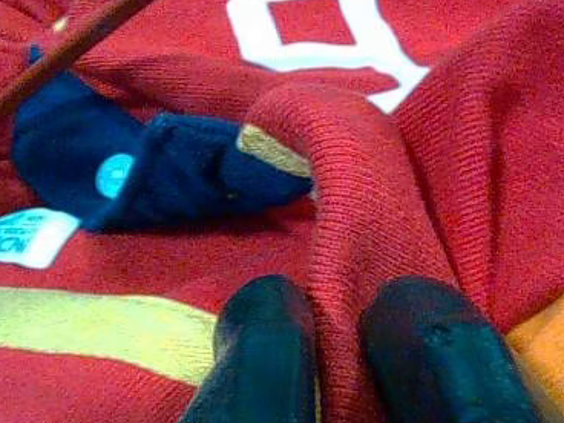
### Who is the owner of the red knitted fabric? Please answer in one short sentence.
The photo does not show who owns the red knitted fabric, so I cannot tell.

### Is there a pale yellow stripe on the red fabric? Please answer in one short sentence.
Yes, there is a pale yellow stripe on the red fabric.

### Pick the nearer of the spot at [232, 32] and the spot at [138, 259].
the spot at [138, 259]

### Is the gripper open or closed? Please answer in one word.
Open

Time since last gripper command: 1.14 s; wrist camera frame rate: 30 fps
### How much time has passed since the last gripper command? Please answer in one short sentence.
The time since the last gripper command is 1.14 s.

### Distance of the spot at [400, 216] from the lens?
~10.6 cm

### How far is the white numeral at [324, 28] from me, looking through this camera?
~19.2 cm

